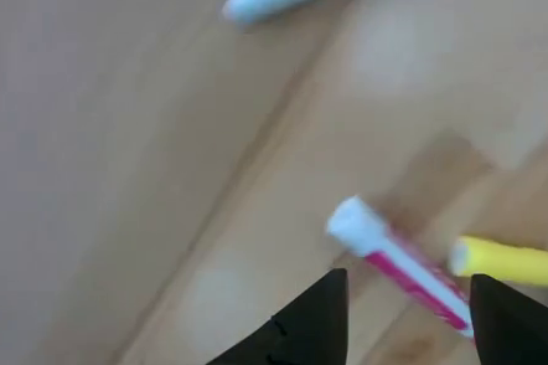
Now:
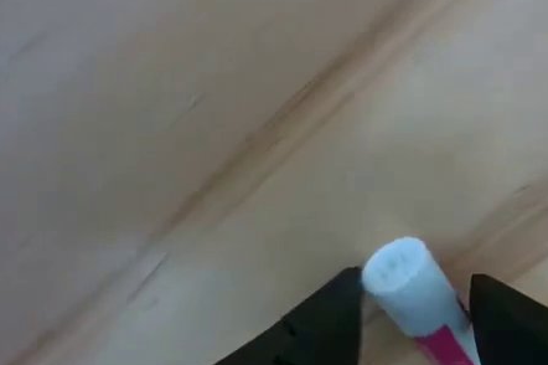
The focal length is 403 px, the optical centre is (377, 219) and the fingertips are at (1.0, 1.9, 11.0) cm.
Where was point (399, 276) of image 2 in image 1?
[351, 223]
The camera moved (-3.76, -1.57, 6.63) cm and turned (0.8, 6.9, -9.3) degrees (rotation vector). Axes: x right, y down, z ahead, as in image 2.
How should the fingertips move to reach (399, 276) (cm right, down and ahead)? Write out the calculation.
Same point in image 1: (351, 223)
Lens distortion: small
Without the rotation = (351, 223) rotated by (-0.8, -6.9, 9.3) degrees = (301, 220)
Parallax in x = 301 - 399 = -98 px
Pixels from centre = 301 - 377 = -76 px
Depth = (focal length × move right - pixels from centre × move ahead) / parallax = (403 × (-3.76) - (-76) × 6.63) / (-98) = (-1515.28 - (-503.88)) / (-98) = -1011.4 / (-98) = 10.3 cm
Right of the camera = (x - centre x) × depth / focal length = (399 - 377) × 10.3 / 403 = 0.6 cm
Down from the camera = (y - centre y) × depth / focal length = (276 - 219) × 10.3 / 403 = 1.5 cm
From the fingertips = (right, down, depth) - fingertips = (0.6, 1.5, 10.3) - (1.0, 1.9, 11.0) = (-0.4, -0.4, -0.7) cm
Between the fingers? yes
